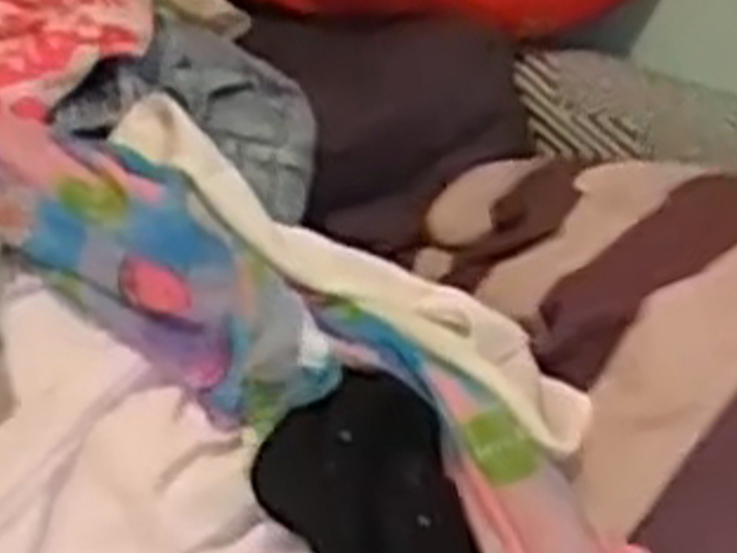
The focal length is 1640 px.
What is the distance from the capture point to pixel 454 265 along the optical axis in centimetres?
115.0

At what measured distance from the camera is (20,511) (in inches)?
33.36

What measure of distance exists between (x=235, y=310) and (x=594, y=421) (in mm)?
219

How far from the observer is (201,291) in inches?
35.74

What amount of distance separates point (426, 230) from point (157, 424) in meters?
0.43

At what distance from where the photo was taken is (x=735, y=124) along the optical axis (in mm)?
1356

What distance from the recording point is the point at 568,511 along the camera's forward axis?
895 mm

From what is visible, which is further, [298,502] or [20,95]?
[20,95]

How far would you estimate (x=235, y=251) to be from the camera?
0.94 meters

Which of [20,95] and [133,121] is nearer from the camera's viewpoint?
[133,121]

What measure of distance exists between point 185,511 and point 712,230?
0.37 m

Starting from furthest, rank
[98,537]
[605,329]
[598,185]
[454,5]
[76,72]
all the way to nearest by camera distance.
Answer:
[454,5]
[76,72]
[598,185]
[605,329]
[98,537]

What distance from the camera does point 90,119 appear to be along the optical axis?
120.5 centimetres

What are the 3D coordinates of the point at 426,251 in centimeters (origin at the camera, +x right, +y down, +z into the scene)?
(4.3, -1.9, 121.8)

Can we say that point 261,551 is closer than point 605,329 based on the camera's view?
Yes

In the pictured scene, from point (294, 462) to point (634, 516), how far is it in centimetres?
19.6

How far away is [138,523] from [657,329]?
12.68 inches

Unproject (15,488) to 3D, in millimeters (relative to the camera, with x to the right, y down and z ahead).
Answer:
(-180, 108, 851)

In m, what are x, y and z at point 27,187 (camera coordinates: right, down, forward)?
(-0.192, -0.050, 0.929)

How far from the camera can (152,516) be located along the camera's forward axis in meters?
0.86

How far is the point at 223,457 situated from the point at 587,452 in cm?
21.3

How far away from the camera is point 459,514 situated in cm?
90.2

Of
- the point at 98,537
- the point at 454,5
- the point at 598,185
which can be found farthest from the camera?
the point at 454,5
